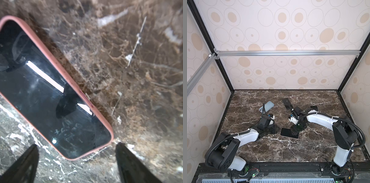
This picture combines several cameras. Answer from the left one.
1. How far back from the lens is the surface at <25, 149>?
14.5 centimeters
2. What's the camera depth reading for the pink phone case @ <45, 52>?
8.5 centimeters
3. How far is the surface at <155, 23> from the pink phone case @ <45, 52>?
8.9 centimeters
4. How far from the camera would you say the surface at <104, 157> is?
13.7 centimeters
